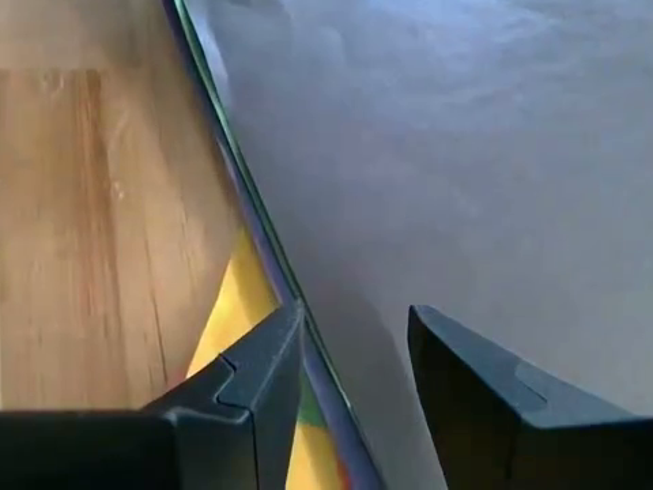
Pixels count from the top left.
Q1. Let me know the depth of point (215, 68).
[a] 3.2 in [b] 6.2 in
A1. [b]

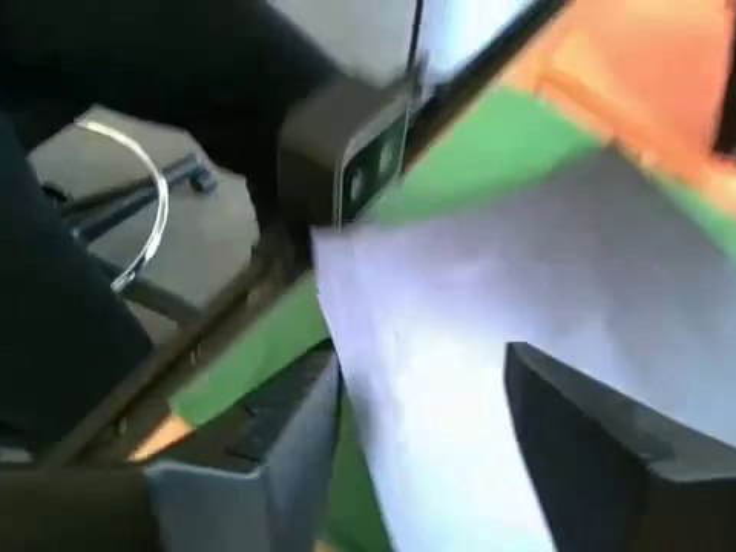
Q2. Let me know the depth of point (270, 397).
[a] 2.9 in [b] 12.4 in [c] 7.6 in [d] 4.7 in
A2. [a]

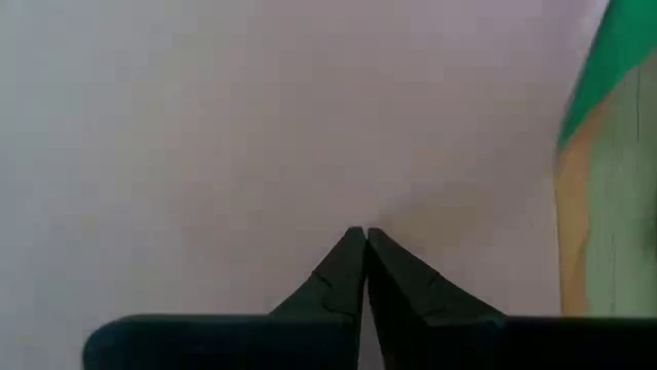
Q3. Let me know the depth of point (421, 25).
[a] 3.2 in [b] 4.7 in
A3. [b]

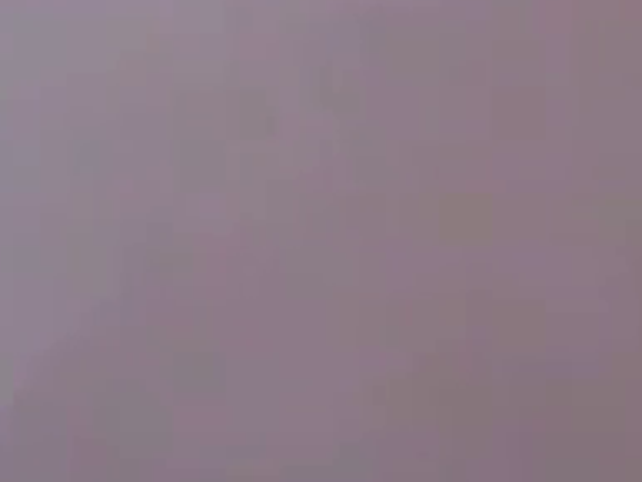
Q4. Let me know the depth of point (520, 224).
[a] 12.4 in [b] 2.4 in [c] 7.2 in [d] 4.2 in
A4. [c]

